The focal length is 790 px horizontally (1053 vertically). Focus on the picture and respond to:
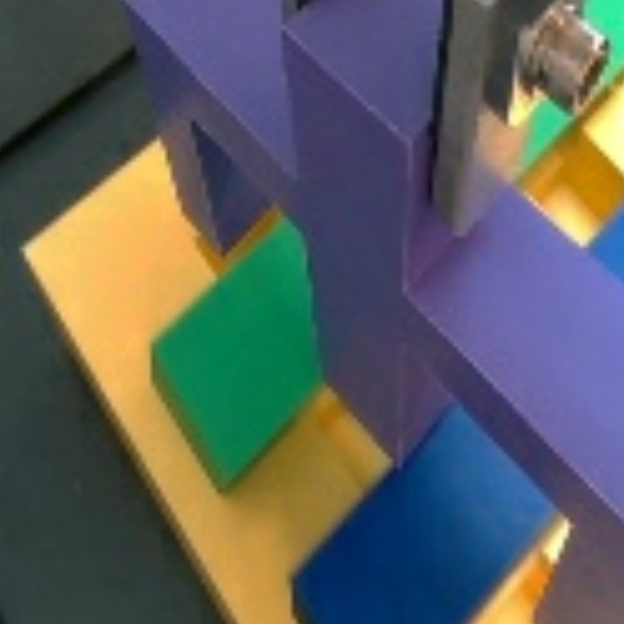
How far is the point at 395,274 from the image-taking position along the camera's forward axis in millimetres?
150

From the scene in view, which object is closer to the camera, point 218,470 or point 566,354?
point 566,354

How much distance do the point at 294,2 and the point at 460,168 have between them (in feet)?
0.127

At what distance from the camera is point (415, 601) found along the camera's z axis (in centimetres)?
20.3

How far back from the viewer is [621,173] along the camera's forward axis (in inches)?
11.31

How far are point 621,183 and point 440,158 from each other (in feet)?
0.616

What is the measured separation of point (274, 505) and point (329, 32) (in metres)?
0.135

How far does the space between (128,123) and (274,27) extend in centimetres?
19.4

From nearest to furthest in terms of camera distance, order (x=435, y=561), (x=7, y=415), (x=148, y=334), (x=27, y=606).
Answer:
(x=435, y=561)
(x=148, y=334)
(x=27, y=606)
(x=7, y=415)

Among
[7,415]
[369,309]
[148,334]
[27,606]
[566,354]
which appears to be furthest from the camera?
[7,415]

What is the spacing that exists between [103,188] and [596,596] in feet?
0.652

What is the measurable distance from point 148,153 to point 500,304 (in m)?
0.175

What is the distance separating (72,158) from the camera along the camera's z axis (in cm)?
35.6

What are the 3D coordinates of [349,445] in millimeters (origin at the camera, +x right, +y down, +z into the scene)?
(13, 35, 276)

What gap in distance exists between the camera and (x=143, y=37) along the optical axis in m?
0.196

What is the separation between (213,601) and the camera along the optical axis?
10.73 inches

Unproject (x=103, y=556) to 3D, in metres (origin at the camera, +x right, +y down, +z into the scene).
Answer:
(-0.075, 0.066, 0.291)

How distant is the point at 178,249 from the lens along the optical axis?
0.904 feet

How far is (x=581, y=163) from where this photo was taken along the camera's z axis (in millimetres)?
302

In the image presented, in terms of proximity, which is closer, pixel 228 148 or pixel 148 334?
pixel 228 148

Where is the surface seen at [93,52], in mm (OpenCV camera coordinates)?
(-100, -89, 360)

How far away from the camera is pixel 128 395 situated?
0.256 meters

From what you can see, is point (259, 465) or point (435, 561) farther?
point (259, 465)
